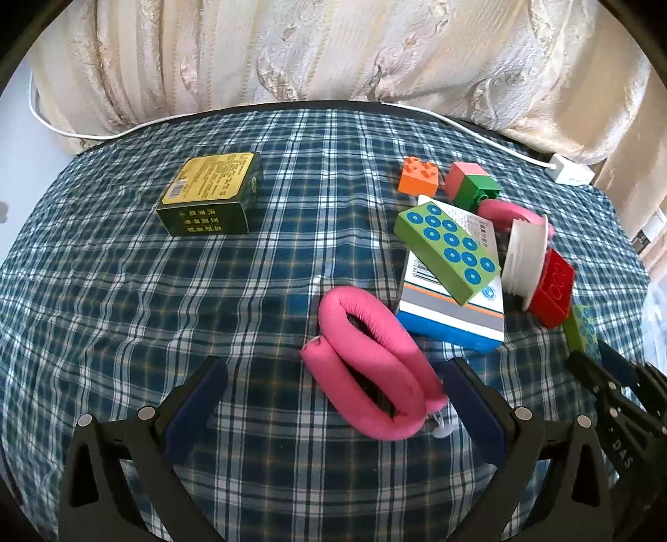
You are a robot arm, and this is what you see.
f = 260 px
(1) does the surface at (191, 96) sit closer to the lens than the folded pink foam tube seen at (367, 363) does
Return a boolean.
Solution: False
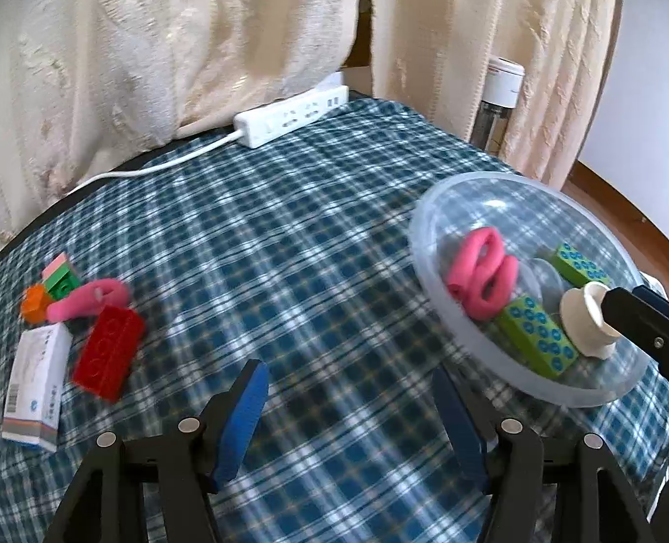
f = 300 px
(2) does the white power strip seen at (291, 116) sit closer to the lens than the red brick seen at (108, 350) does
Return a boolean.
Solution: False
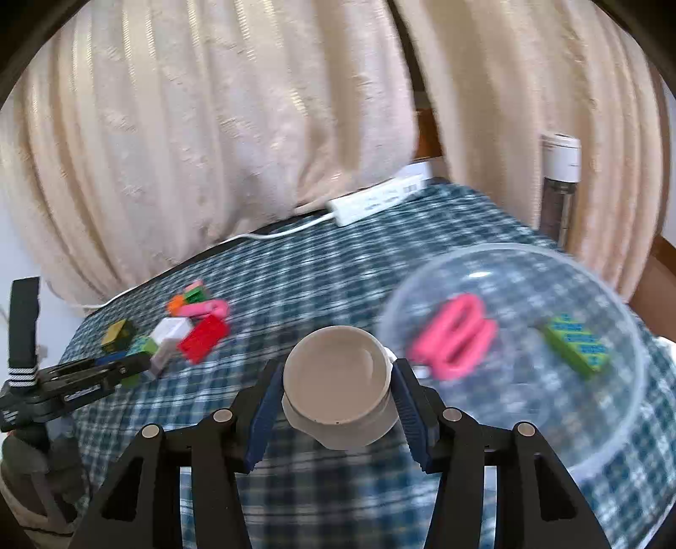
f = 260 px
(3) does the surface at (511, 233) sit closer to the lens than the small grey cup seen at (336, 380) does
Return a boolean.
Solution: False
